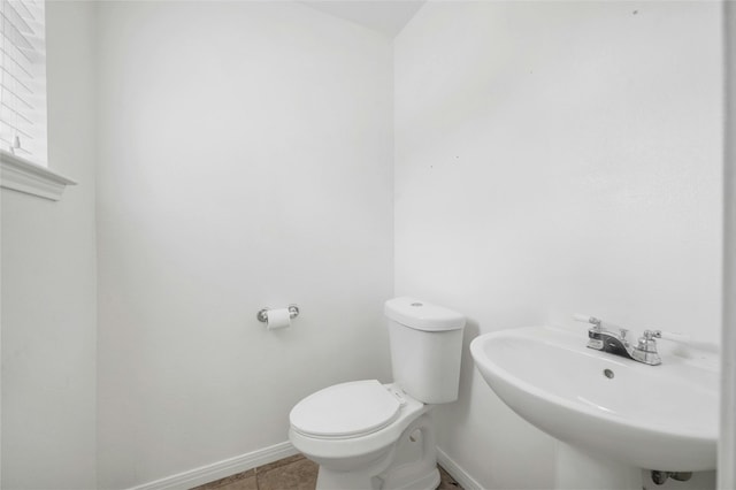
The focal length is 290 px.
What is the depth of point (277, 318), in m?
1.385
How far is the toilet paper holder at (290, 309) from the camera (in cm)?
142.0
